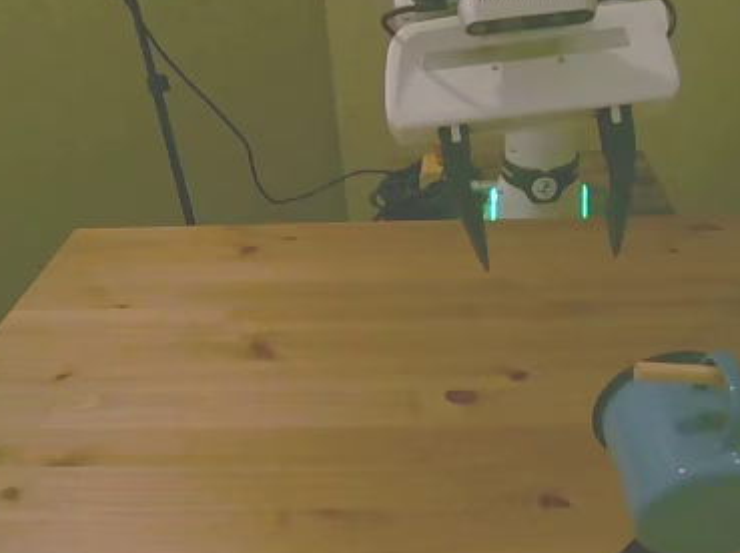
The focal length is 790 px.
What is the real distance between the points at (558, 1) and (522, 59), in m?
0.05
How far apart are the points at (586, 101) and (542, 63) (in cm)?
4.6
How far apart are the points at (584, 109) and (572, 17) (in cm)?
6.3
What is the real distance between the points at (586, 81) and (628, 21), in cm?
5.3
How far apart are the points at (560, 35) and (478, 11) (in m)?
0.06
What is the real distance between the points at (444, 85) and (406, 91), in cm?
2.6
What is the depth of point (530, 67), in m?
0.54
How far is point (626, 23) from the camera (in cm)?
53.9
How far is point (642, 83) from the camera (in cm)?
52.9
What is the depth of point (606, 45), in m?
0.54
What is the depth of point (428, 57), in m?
0.55
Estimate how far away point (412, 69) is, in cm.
54.2
